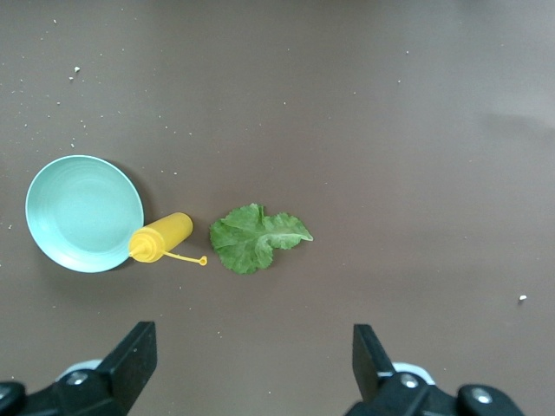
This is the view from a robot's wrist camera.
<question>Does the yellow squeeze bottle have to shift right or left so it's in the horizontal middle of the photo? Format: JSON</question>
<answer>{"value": "right"}</answer>
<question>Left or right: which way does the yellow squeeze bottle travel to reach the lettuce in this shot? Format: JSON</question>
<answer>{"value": "right"}</answer>
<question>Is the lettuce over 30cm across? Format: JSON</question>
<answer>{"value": false}</answer>
